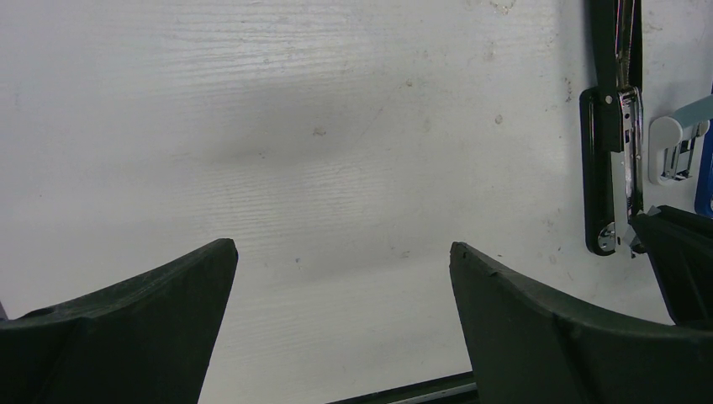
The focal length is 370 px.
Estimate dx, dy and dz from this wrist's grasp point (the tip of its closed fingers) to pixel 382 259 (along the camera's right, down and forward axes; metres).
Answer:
(0.027, 0.026, 0.145)

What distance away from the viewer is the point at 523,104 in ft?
0.907

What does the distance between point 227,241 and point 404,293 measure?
0.657 feet

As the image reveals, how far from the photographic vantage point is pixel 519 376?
86mm

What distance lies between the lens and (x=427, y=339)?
33.0 centimetres

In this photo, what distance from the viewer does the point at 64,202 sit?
23.4 cm

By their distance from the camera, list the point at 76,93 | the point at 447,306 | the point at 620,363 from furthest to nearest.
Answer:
the point at 447,306, the point at 76,93, the point at 620,363

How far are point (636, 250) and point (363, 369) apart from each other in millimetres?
252

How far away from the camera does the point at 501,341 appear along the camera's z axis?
9.6 cm

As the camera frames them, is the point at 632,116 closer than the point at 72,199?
No

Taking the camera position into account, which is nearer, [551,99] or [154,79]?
[154,79]

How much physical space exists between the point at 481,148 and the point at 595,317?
0.224 meters

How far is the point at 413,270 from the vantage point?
0.304m

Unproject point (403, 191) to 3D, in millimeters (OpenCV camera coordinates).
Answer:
(37, -12, 279)

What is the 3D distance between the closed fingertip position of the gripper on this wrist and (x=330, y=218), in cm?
12.6

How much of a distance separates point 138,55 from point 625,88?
0.329 m

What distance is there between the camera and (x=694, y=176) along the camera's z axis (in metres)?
0.332

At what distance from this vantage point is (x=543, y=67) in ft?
0.886

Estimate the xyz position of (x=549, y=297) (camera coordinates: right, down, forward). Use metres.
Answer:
(0.047, 0.022, 0.087)

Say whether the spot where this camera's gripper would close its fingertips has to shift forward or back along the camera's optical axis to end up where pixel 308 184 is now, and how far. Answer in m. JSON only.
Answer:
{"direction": "forward", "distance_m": 0.114}

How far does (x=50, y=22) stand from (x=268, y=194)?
0.514 feet

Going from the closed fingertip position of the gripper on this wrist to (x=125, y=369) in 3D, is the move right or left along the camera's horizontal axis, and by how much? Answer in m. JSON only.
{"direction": "left", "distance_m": 0.045}

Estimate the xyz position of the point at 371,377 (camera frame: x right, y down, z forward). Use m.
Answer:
(0.015, 0.156, 0.331)

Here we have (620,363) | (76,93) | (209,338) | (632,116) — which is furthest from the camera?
(632,116)

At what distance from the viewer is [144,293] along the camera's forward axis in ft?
0.287

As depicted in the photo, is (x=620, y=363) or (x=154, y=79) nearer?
(x=620, y=363)

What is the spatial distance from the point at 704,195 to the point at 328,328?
36.6 centimetres
